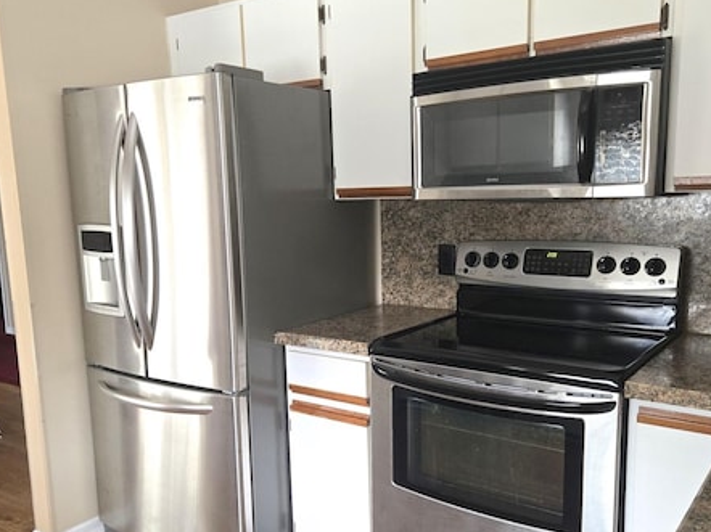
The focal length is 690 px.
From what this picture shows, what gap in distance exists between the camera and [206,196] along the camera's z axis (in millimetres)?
2227

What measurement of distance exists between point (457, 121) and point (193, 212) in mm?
888

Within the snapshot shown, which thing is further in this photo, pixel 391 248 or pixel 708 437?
pixel 391 248

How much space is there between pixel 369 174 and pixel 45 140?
47.3 inches

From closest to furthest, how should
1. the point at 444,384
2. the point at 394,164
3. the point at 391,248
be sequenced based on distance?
the point at 444,384 < the point at 394,164 < the point at 391,248

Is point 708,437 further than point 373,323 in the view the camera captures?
No

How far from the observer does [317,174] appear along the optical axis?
253 cm

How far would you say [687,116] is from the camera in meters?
1.84

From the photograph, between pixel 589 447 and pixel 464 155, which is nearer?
pixel 589 447

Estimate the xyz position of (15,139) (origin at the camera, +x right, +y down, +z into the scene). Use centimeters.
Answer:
(-121, -45, 251)

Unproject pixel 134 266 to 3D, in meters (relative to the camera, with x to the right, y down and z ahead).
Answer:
(-0.77, 0.00, 2.42)

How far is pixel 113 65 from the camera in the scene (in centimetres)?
284

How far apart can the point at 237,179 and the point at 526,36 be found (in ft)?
3.21

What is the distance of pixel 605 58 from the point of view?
1.89 metres

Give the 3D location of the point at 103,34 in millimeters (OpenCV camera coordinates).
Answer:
(-990, -909, 2797)

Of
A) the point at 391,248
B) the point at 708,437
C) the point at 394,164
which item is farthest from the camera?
the point at 391,248

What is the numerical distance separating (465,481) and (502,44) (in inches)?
51.2

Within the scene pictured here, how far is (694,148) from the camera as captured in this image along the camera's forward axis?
1.83 meters

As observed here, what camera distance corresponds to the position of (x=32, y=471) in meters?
2.70

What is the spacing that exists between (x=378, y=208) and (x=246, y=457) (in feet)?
3.68

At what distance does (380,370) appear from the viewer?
2.12 meters

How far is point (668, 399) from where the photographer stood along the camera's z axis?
5.32ft

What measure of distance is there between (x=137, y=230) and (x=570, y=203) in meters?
1.48
